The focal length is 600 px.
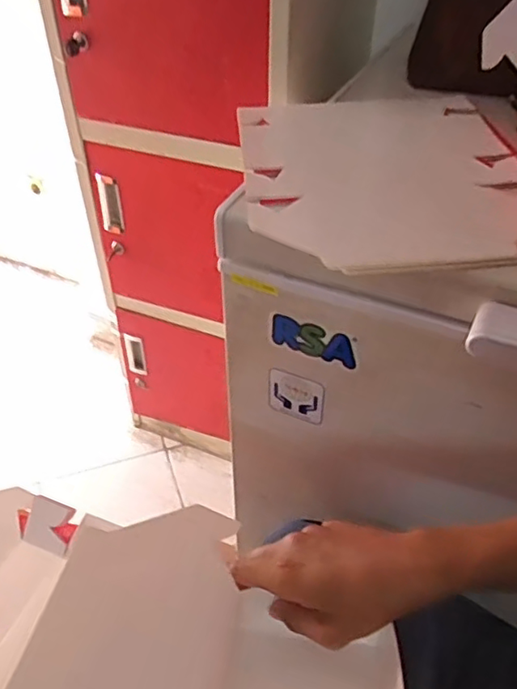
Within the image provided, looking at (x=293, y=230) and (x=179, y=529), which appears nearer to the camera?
(x=179, y=529)

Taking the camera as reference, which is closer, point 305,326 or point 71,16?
point 305,326

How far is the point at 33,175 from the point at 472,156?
1.269 m

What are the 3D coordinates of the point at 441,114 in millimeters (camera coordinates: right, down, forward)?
(213, -267, 719)

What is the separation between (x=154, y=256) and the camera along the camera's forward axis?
104.2 centimetres

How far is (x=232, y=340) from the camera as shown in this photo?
2.210 ft

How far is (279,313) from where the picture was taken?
0.623m

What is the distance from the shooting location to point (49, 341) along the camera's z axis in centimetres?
158.4

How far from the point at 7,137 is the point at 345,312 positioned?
131.5 cm

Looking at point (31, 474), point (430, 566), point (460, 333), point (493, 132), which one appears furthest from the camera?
point (31, 474)

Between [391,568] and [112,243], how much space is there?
793mm

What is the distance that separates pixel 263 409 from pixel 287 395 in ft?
0.151

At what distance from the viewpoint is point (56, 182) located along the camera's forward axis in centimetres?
157.6

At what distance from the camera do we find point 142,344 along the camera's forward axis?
3.818 ft

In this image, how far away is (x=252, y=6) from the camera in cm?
78.3

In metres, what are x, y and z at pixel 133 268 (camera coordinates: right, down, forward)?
(-0.223, -0.133, 1.069)

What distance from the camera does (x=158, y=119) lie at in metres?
0.911

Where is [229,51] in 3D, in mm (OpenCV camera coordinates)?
(-40, -395, 834)

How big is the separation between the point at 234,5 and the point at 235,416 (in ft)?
1.715

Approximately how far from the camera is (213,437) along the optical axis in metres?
1.302

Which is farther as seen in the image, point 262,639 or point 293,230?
point 293,230

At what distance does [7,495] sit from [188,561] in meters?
0.372

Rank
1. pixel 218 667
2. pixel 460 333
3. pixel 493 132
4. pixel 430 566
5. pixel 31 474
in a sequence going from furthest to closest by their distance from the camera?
pixel 31 474 → pixel 493 132 → pixel 460 333 → pixel 218 667 → pixel 430 566
